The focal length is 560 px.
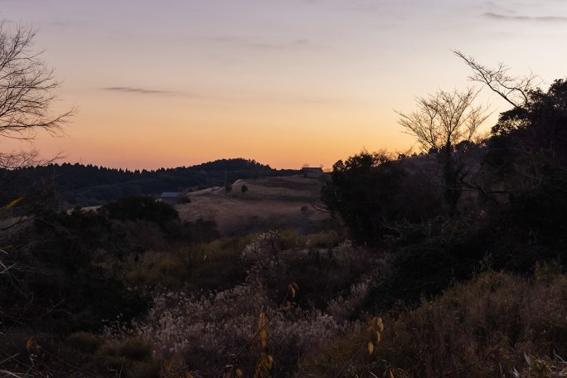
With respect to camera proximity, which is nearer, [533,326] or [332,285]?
[533,326]

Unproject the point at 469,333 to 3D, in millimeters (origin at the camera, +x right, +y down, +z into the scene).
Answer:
(2186, 1699, 6625)

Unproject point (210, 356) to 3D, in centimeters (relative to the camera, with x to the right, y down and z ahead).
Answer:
(-123, 281, 948)

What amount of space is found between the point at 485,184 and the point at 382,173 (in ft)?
13.7

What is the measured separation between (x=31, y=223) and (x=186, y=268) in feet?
24.1

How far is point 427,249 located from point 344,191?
33.8ft

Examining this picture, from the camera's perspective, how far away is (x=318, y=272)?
1709cm

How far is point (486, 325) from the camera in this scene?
22.7ft

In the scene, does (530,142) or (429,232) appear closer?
(429,232)

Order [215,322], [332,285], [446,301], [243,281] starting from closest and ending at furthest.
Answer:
[446,301] → [215,322] → [332,285] → [243,281]

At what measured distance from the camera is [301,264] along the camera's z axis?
18297 millimetres

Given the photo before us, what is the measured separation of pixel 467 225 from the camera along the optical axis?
1323 cm

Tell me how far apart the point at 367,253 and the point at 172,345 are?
9.31m

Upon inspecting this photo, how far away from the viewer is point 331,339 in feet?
30.9

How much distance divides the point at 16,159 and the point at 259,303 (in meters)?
7.80

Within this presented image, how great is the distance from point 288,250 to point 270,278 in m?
3.63

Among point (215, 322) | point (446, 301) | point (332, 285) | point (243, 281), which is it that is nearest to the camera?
point (446, 301)

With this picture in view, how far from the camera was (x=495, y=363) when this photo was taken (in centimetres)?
539

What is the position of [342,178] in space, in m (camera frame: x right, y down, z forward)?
(2.40, -0.42, 22.81)

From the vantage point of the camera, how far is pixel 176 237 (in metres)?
40.1

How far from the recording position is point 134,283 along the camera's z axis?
68.1ft

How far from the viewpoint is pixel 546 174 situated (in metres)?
13.1

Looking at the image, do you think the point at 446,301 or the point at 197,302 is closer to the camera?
the point at 446,301
